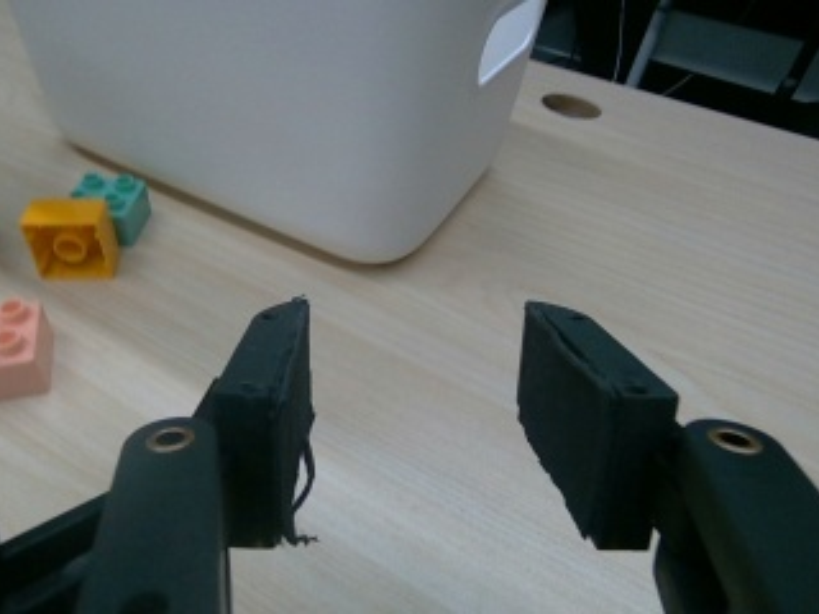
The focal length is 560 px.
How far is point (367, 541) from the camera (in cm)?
17.7
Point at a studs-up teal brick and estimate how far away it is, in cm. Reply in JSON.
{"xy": [121, 190], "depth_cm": 27.2}
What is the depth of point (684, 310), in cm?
27.5
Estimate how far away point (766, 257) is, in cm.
31.8
